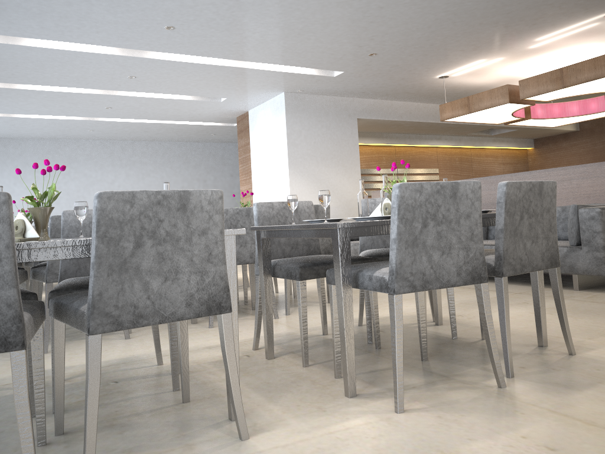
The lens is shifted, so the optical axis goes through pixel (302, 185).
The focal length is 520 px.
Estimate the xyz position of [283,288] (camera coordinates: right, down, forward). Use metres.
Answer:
(-0.18, 1.00, 5.07)

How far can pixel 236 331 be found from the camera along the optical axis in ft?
5.78

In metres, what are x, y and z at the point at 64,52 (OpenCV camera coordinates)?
(-2.43, -1.36, 5.33)

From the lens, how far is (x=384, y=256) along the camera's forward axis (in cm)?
270

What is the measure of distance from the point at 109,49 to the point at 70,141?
5.45 metres

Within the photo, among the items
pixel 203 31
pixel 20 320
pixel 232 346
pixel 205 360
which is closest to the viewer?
pixel 20 320

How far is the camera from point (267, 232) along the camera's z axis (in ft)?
8.12

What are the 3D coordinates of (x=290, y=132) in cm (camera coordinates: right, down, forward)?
(-17, -76, 750)

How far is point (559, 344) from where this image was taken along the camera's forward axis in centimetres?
245

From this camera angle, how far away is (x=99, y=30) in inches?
189

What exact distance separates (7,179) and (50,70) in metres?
4.77

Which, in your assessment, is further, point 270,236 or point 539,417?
point 270,236

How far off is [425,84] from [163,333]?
559cm

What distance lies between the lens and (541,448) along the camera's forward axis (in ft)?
4.63

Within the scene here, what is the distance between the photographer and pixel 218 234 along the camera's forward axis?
1.58 m

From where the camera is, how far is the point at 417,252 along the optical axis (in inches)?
71.3

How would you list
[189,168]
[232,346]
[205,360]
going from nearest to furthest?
[232,346] → [205,360] → [189,168]

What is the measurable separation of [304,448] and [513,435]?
23.7 inches

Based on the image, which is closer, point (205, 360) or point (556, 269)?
point (556, 269)

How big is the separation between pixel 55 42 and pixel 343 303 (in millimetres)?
4620

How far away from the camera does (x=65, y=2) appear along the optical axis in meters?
4.18

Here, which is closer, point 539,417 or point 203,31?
point 539,417

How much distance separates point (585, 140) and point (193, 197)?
438 inches
